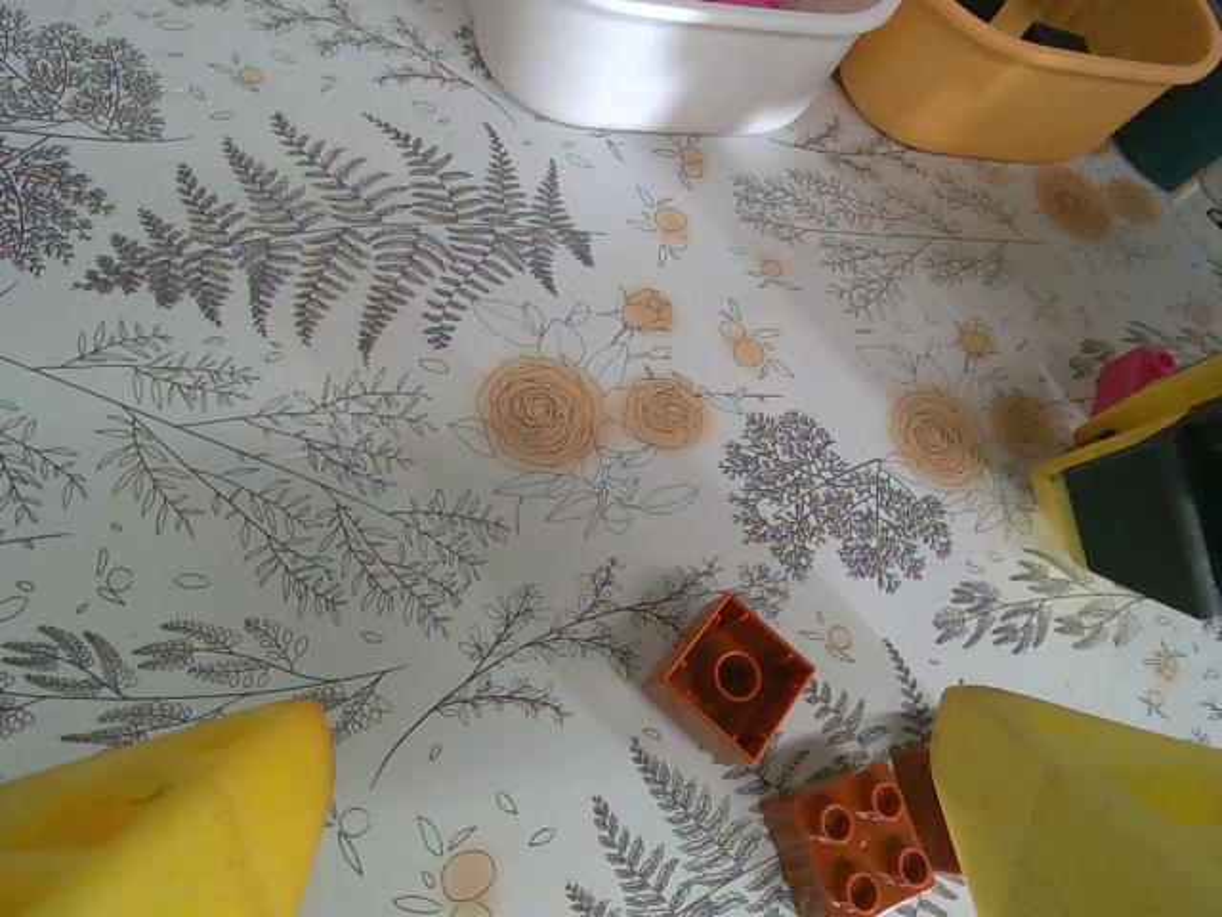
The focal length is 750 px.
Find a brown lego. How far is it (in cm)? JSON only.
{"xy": [732, 679], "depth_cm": 19.8}
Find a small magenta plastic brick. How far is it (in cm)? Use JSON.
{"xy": [1142, 363], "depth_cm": 29.1}
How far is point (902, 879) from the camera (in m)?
0.18
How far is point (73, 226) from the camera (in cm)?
21.9
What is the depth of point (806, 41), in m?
0.26
